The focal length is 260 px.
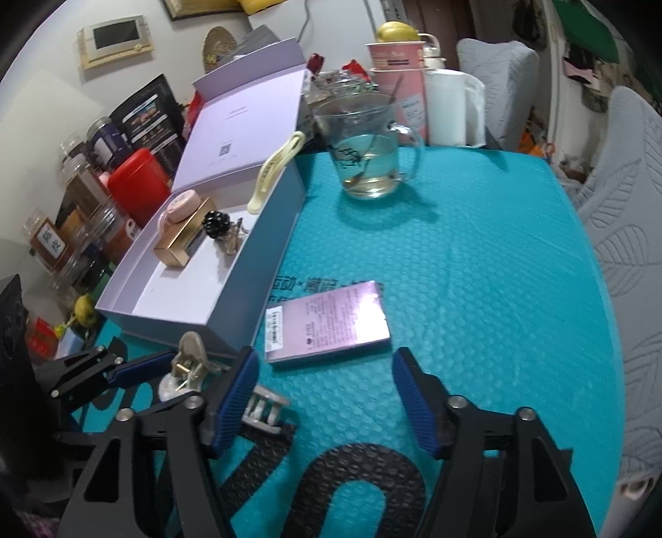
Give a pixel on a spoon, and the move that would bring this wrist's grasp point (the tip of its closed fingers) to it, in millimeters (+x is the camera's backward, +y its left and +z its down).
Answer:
(356,181), offset (-132, -32, -147)

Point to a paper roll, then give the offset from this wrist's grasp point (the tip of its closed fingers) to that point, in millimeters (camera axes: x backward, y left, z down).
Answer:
(451, 108), offset (-129, -172, -275)

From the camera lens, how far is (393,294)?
0.643 feet

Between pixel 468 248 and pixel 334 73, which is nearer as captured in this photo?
pixel 468 248

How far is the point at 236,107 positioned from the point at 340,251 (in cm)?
32.1

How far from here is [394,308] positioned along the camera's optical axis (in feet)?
0.619

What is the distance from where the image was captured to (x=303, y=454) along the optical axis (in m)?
0.140

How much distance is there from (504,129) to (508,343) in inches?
17.20

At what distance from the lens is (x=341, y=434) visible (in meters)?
0.142

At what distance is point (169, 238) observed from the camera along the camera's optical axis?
0.905 ft

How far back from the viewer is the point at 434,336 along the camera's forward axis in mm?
166

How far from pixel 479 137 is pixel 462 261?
0.688 feet

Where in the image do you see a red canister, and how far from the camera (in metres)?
(137,182), 0.305 metres

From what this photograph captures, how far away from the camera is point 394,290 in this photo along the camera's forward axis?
198 millimetres

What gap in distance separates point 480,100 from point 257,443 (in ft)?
1.397

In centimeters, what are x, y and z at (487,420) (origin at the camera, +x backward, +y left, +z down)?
(-6.4, -5.5, 4.7)

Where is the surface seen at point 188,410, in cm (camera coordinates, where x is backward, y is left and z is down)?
(-6.7, 4.5, 4.2)

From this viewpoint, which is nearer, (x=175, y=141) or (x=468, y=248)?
(x=468, y=248)

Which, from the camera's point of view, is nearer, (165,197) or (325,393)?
(325,393)

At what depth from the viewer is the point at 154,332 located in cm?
20.5

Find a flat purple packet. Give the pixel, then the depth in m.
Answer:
(327, 323), 0.178 m
